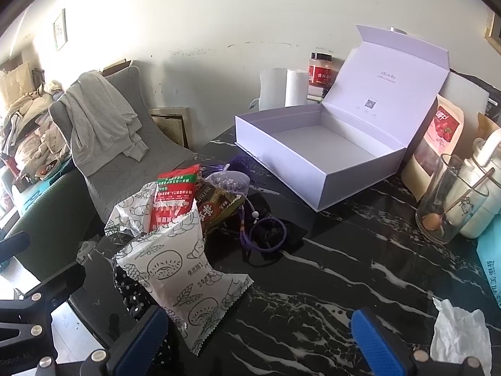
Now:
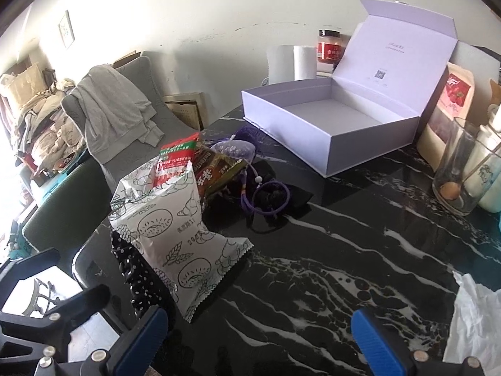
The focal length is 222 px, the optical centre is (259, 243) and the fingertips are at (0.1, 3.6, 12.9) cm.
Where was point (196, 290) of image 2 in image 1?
[202, 325]
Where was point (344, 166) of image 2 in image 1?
[334, 200]
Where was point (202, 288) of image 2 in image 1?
[207, 323]
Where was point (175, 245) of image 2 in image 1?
[186, 287]
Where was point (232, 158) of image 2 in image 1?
[231, 192]
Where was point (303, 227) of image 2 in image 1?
[297, 263]
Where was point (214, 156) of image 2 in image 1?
[214, 191]
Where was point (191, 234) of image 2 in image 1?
[201, 276]
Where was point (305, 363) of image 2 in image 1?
out of view
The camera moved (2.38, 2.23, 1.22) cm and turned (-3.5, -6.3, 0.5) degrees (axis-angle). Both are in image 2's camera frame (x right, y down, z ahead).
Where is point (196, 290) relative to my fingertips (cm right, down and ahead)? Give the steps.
Match in image 1: (202, 325)
Lens distortion: small
With the camera's turn undone = (202, 325) rotated by (3.5, 6.3, -0.5) degrees = (229, 309)
Parallax in x = 229 - 196 = 33 px
Pixels from centre = 229 - 259 = -30 px
Depth = (focal length * move right - pixels from centre * move ahead) / parallax = (222 * 2.38 - (-30) * 1.22) / 33 = (528.36 - (-36.6)) / 33 = 564.96 / 33 = 17.1 cm
Right of the camera ≈ -5.0 cm
Down from the camera ≈ 3.8 cm
From the fingertips = (right, down, depth) - fingertips = (-5.0, 3.8, 17.1) - (0.1, 3.6, 12.9) = (-5.1, 0.2, 4.2) cm
Between the fingers? no
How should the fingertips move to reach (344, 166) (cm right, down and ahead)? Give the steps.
Match in image 1: (334, 200)
Lens distortion: too large to triangulate
Depth by eye ≈ 25.7 cm
Right of the camera ≈ 11.0 cm
Down from the camera ≈ -9.9 cm
From the fingertips = (right, down, depth) - fingertips = (11.0, -9.9, 25.7) - (0.1, 3.6, 12.9) = (10.9, -13.5, 12.8) cm
Between the fingers? no
